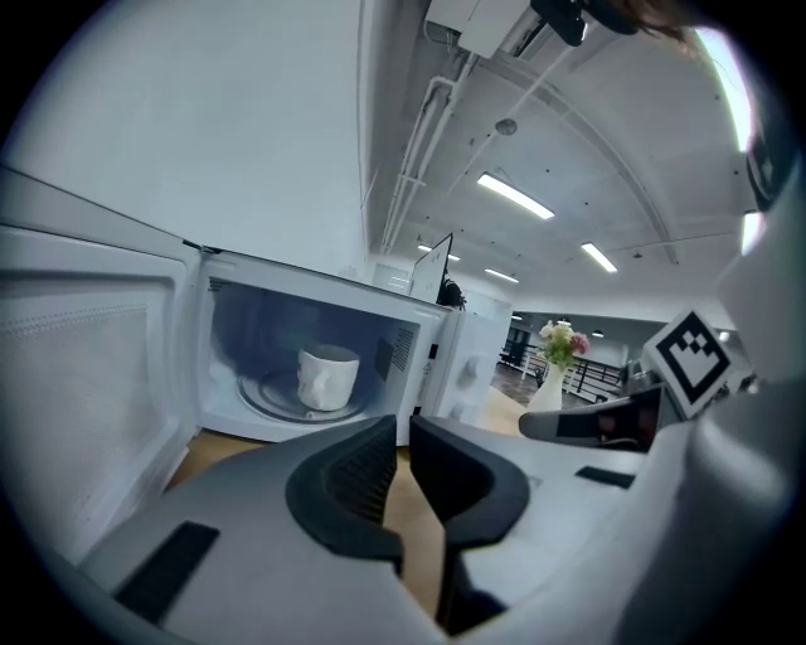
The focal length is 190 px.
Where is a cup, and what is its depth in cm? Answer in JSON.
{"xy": [328, 378], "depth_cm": 26.2}
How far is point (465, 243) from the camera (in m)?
5.57
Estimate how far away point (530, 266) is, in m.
5.55
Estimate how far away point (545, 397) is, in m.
0.47
